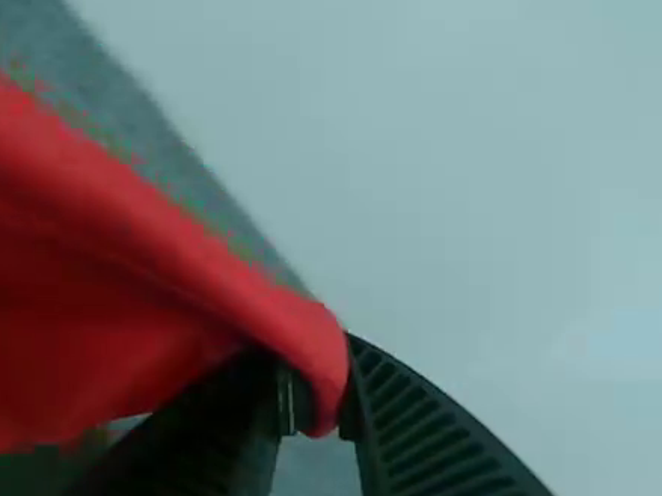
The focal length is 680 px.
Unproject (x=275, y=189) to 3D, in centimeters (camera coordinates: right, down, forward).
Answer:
(-4.8, -5.1, 58.3)

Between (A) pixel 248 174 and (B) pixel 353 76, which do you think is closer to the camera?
(B) pixel 353 76

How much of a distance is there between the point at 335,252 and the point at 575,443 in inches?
12.71

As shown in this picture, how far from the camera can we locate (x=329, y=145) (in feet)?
1.75

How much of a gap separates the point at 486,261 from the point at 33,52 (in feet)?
1.23

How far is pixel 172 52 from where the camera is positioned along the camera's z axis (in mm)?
501

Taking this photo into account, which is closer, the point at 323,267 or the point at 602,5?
the point at 602,5

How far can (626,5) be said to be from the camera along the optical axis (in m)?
0.41

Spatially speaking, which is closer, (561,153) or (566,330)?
(561,153)

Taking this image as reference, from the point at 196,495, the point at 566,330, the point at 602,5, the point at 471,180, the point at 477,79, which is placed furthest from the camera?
the point at 566,330

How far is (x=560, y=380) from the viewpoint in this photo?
2.118 feet

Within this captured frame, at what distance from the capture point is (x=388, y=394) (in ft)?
0.36

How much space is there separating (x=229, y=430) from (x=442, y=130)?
426 mm

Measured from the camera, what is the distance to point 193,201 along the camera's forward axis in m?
0.53

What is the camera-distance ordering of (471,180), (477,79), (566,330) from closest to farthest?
(477,79)
(471,180)
(566,330)

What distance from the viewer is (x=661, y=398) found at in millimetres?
627

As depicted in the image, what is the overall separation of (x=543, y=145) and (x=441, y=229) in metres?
0.12

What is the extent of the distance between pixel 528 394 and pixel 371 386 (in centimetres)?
60.0

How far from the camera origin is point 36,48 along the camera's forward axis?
43.5cm

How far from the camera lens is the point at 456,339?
647mm

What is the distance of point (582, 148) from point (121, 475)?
0.46m

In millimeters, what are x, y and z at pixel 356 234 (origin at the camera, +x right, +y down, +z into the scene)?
(22, -12, 592)

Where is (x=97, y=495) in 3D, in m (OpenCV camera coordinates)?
(-0.028, 0.030, 0.086)
